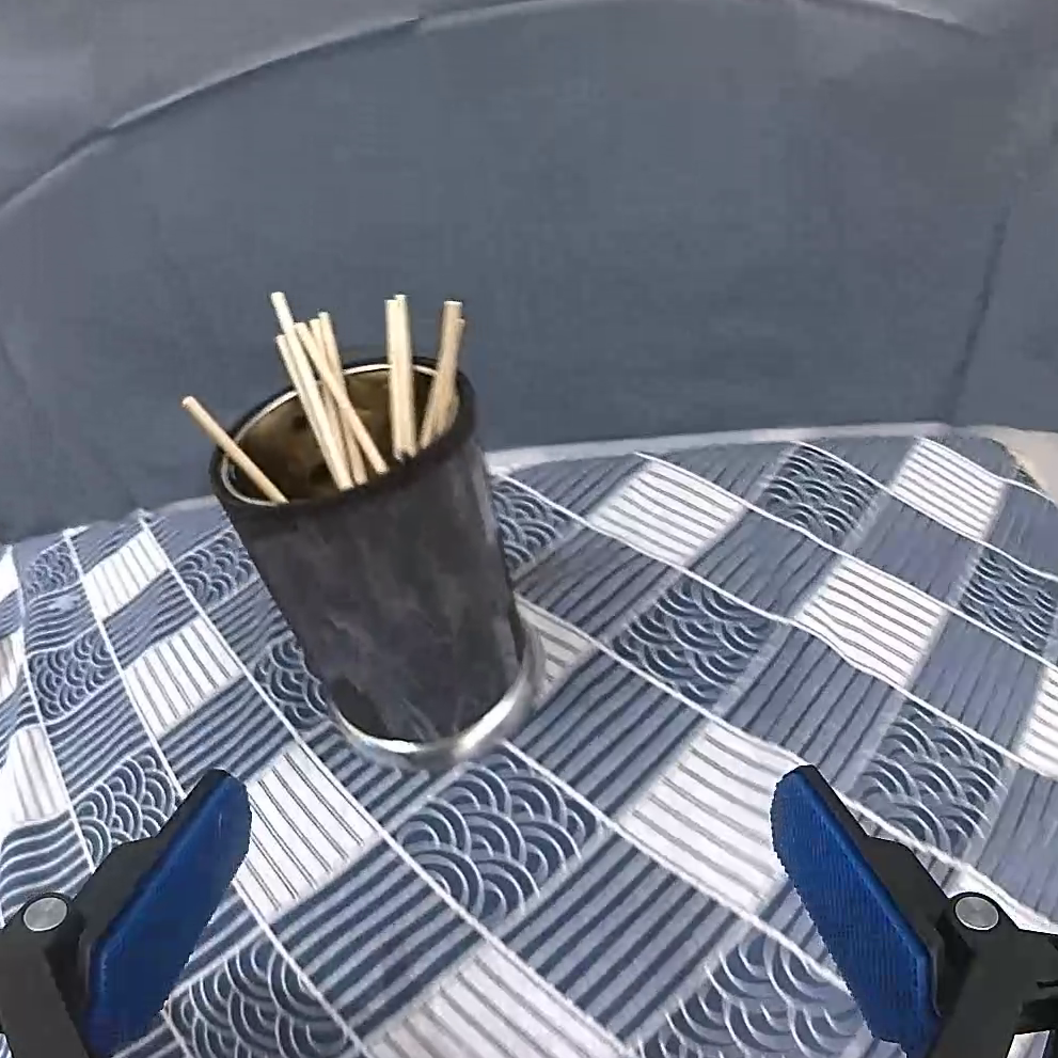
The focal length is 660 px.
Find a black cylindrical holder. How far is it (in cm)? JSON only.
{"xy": [388, 578], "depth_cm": 23.5}
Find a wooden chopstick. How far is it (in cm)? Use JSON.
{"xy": [198, 413], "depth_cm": 23.8}
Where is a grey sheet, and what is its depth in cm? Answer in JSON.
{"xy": [791, 154], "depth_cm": 29.5}
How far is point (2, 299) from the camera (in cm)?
37.1
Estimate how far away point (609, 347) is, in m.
0.409
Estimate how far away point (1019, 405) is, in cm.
38.7
